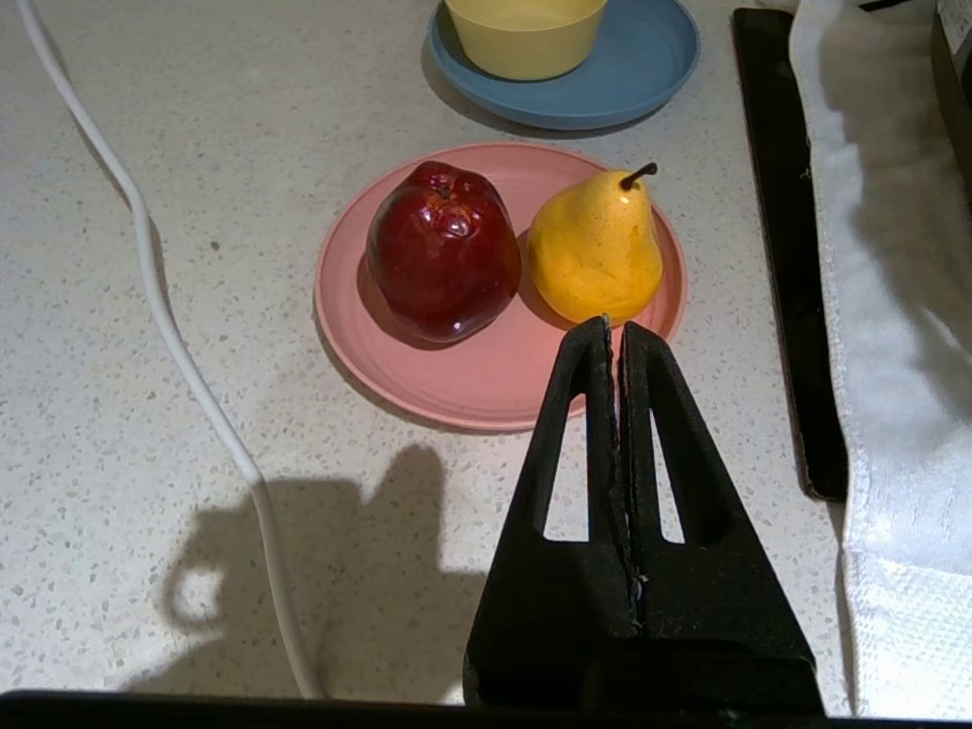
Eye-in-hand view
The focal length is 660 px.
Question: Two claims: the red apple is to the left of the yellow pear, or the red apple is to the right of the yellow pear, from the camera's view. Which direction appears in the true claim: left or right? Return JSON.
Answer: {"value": "left"}

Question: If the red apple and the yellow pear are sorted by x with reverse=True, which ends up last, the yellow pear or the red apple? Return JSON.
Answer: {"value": "the red apple"}

